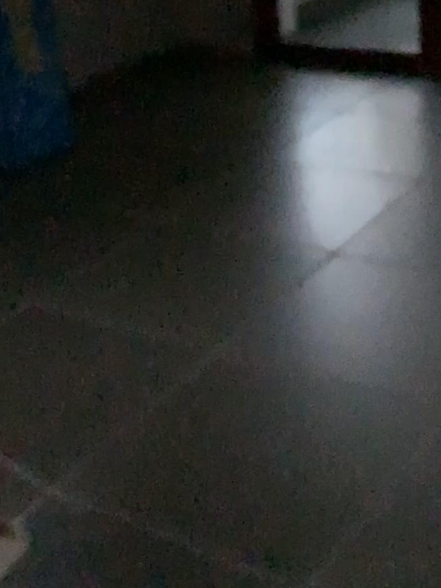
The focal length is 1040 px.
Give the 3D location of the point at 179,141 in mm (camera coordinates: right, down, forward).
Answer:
(-178, -665, 4524)

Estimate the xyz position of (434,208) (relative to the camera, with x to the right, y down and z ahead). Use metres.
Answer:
(0.75, -0.30, 3.62)

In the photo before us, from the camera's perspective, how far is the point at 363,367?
2.78 metres

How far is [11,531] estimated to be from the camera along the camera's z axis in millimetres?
2395

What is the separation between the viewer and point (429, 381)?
8.78ft

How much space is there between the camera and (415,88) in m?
4.87

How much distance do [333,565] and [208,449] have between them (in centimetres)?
51

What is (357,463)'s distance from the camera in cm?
242

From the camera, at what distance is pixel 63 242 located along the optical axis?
372cm

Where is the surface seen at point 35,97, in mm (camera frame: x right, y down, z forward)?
(-768, -814, 4334)

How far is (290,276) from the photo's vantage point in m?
3.29

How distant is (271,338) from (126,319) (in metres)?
0.47

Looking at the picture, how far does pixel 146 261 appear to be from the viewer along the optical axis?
3.51 metres

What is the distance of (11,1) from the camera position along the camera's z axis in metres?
4.16
